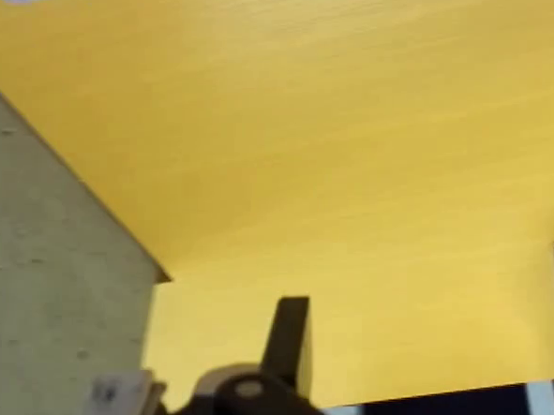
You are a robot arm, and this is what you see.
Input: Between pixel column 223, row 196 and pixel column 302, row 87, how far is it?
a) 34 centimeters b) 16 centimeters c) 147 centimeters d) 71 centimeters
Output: b)
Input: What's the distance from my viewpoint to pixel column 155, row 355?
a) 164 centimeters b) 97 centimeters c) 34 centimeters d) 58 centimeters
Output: b)
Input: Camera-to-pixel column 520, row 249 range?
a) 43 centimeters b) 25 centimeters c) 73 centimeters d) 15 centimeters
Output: c)
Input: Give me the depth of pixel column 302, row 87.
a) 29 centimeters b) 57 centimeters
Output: b)
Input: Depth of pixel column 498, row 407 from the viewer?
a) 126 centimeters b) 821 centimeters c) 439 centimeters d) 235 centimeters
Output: d)
